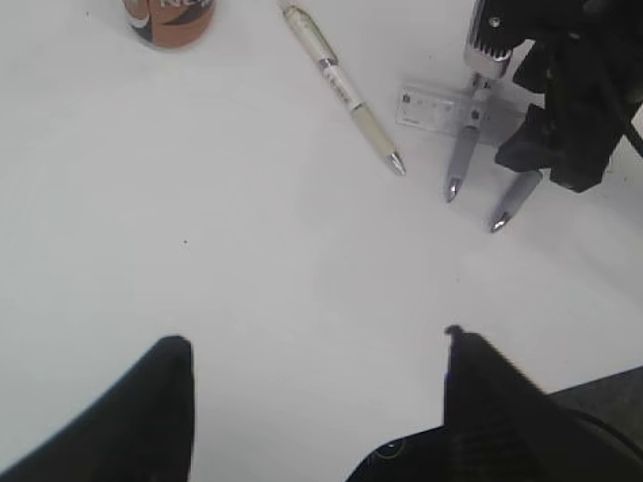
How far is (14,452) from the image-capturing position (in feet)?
1.22

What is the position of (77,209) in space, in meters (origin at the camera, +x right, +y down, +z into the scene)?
(-0.148, -0.019, 0.403)

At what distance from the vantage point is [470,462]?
107mm

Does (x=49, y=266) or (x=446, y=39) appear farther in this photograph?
(x=446, y=39)

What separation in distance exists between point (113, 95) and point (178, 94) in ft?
0.13

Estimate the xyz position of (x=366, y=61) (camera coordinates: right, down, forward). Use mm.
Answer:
(31, -125, 461)

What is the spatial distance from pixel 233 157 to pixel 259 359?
0.13 metres

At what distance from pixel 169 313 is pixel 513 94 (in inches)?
11.24

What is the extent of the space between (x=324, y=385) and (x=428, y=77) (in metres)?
0.22

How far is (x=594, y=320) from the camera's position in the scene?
46.2 centimetres

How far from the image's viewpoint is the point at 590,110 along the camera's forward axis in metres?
0.34

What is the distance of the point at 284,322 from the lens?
16.42 inches

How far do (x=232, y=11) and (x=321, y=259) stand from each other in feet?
0.59

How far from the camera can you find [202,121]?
42.9cm

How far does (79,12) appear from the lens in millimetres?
425

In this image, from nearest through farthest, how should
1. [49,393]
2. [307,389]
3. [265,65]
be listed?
[49,393] → [307,389] → [265,65]

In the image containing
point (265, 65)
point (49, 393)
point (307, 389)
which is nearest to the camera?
point (49, 393)

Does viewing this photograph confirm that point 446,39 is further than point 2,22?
Yes

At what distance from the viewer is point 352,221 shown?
438mm

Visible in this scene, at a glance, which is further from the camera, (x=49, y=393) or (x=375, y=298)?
(x=375, y=298)

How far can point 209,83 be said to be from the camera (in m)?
0.43

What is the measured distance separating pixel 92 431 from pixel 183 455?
29 millimetres

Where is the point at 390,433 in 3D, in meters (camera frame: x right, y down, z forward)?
(0.042, 0.118, 0.419)
